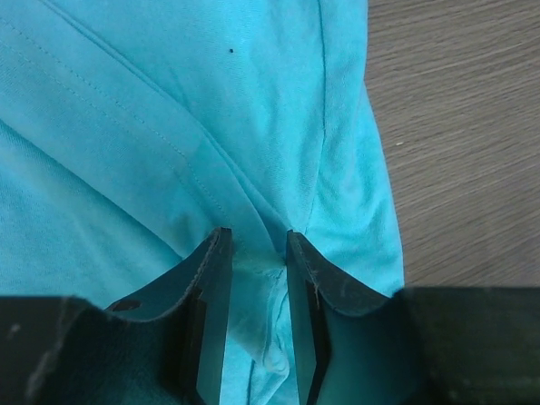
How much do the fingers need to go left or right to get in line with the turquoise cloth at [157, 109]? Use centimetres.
left: 3.8 cm

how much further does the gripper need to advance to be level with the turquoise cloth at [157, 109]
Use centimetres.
3.1 cm

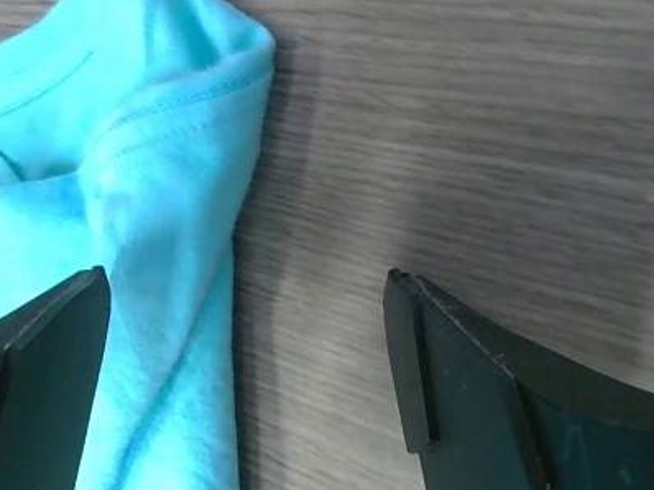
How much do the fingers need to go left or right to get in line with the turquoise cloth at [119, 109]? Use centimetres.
left: 3.2 cm

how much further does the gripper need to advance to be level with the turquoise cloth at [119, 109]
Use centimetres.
3.7 cm

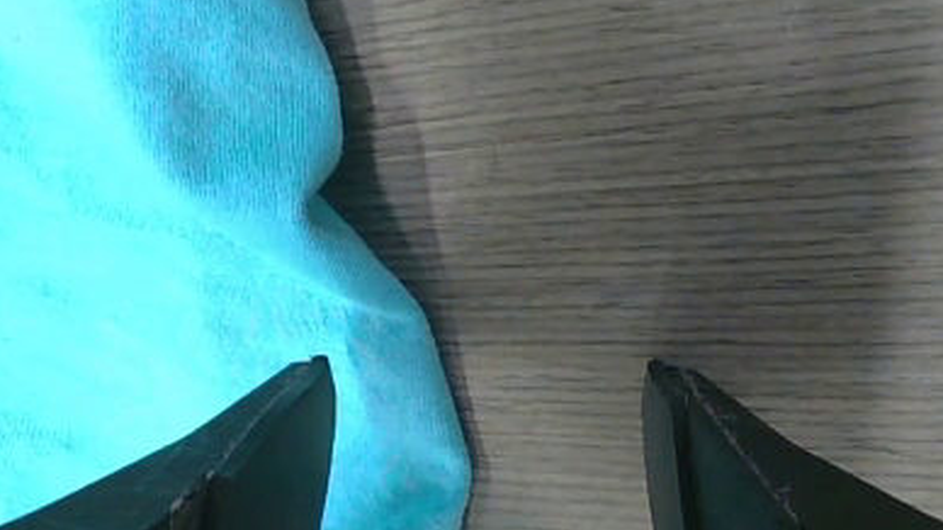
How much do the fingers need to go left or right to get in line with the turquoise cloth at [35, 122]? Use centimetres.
left: 7.5 cm

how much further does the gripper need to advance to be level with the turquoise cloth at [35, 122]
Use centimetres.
3.7 cm

